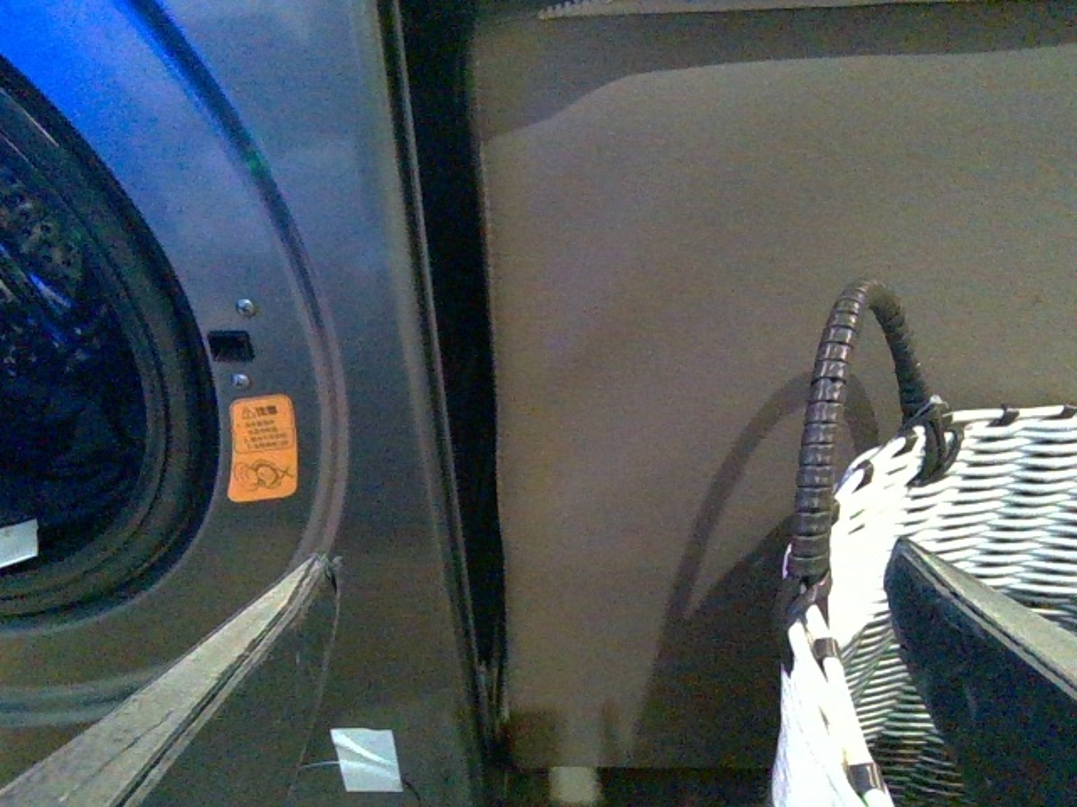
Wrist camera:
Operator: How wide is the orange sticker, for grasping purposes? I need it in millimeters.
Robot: The orange sticker is approximately 33 mm in width.
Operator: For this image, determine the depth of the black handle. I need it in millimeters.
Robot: Looking through the camera, the black handle is about 201 mm away.
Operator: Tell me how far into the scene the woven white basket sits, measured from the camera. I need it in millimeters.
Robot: The scene depth at the woven white basket is 345 mm.
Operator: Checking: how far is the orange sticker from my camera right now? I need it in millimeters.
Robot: In this image, the depth of the orange sticker is roughly 326 mm.
